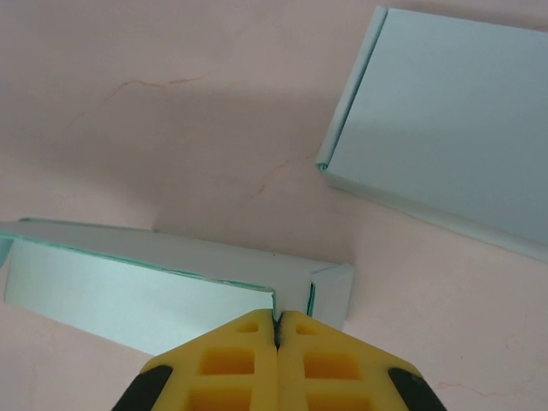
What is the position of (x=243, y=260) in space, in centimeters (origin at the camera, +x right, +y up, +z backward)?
(-1.6, -2.8, -17.5)

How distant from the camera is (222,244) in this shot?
0.245 m

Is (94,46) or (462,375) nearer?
(462,375)

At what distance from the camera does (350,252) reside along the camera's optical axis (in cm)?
22.0

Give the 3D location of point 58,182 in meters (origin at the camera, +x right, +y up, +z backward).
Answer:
(-0.188, 0.020, -0.297)

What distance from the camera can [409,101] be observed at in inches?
7.21

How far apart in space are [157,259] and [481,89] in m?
0.178

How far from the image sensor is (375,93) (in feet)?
0.620

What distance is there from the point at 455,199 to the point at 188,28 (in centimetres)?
24.4

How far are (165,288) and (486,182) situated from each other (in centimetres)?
15.7

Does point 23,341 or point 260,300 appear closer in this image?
point 260,300

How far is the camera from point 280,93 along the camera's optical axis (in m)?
0.251

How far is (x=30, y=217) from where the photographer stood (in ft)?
0.986

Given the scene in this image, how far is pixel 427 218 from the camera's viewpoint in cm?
20.3

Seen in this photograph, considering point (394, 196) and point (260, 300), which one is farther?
point (394, 196)

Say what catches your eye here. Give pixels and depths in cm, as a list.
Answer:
- box [128, 291]: 13.5 cm

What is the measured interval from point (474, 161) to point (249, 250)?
14.2 centimetres

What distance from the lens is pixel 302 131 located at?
0.792ft
